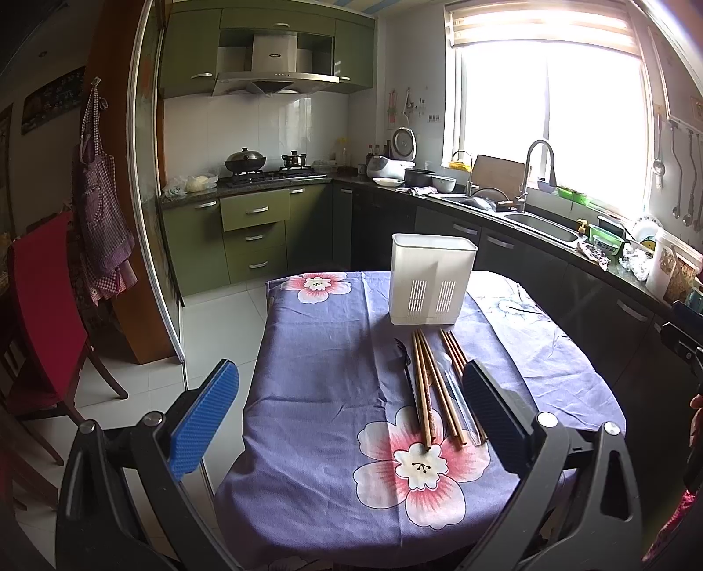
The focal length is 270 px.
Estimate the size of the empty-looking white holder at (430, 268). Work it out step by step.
Physical size ≈ 16.8 cm
Opposite edges: (430, 324), (435, 235)
Size in pixels = √((435 − 430)² + (324 − 235)²) = 89 px
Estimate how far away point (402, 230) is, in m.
1.509
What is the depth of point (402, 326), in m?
0.503
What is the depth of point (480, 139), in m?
1.552
